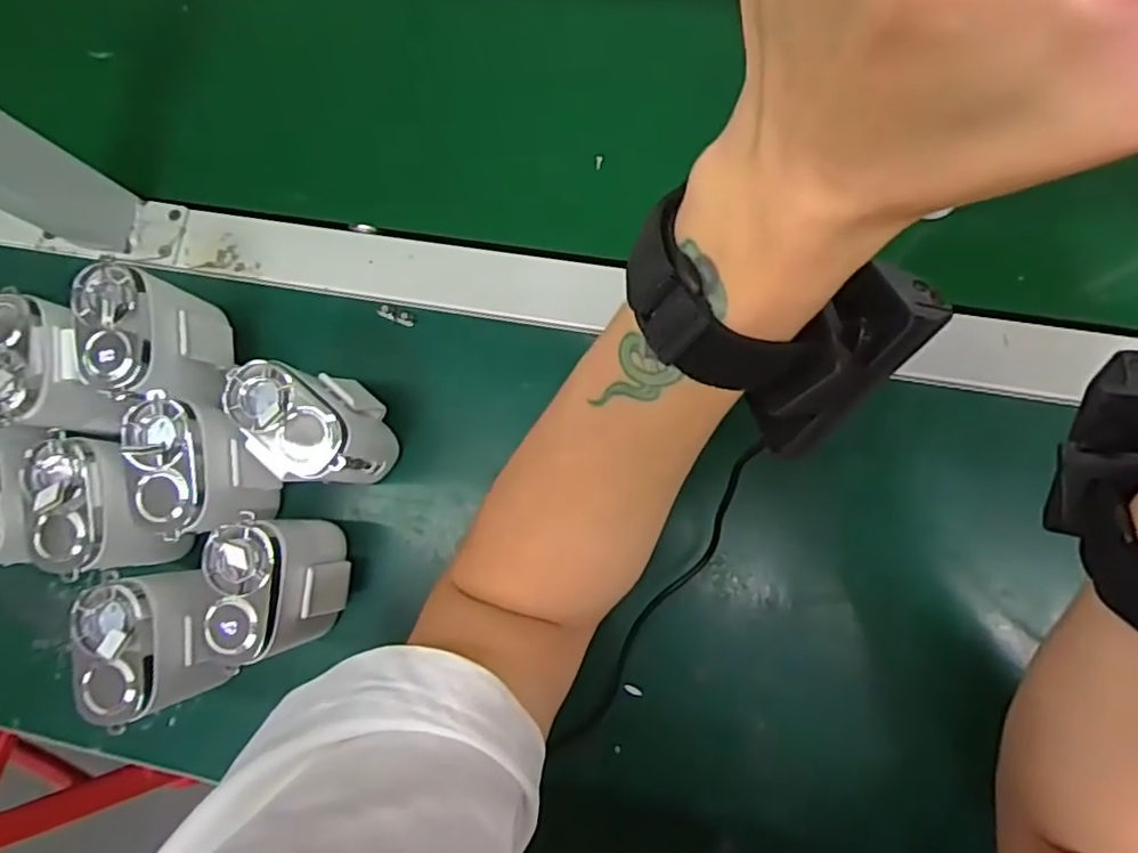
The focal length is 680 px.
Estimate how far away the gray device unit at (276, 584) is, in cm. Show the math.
Endpoints: (201, 574), (350, 574)
Real size ≈ 7.8 cm
Size in the image = 350 - 201 = 149 px
Depth = focal length × real size / size in the image = 680 × 7.8 / 149 = 35.6 cm
